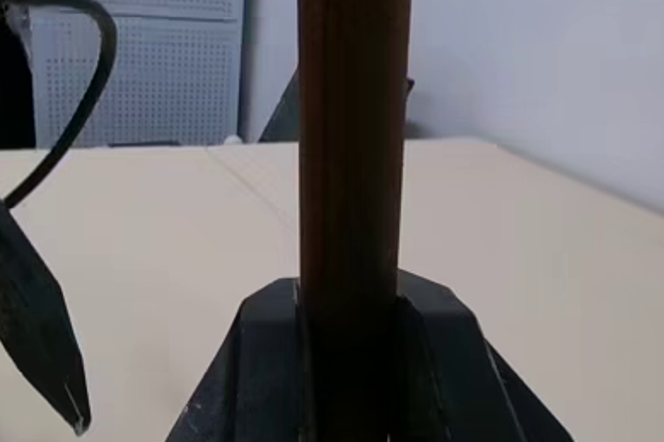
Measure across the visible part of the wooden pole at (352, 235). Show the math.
Actual span ~ 1.1 cm
Edge pixels: (301, 235), (398, 235)
Apparent span = 398 - 301 = 97 px
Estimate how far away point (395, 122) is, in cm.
7.5
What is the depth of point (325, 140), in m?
0.074
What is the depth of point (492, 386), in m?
0.068
